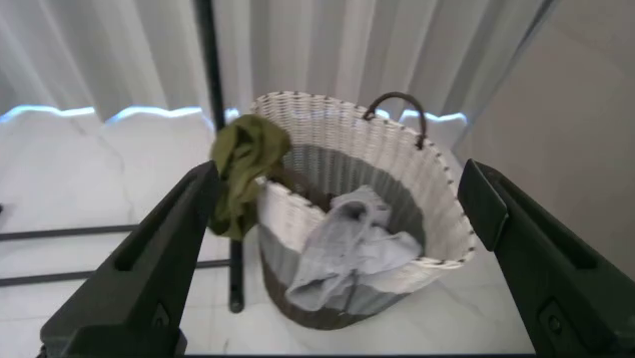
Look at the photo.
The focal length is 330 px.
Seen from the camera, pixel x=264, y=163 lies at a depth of 50.3 cm.
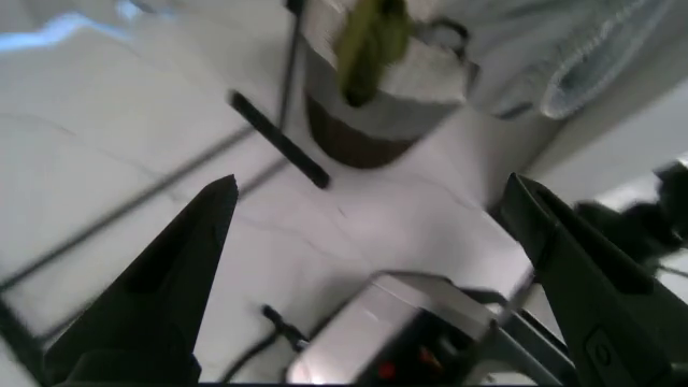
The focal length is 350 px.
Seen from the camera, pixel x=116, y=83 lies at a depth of 98.0 cm.
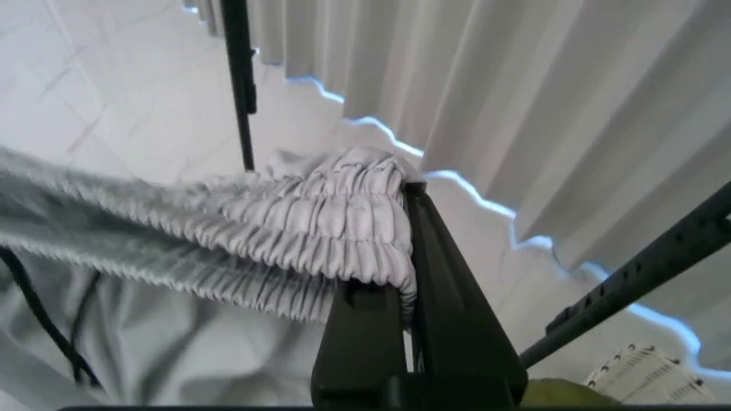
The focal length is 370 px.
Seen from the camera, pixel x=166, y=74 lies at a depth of 158.8 cm.
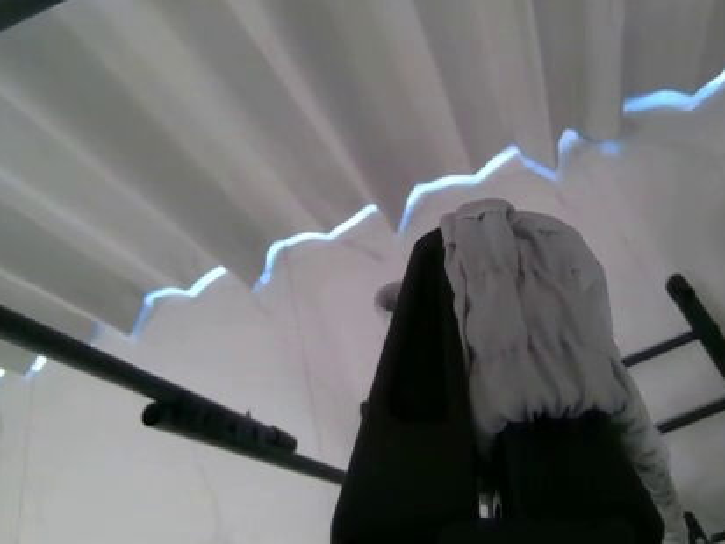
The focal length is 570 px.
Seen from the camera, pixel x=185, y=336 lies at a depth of 153.5 cm.
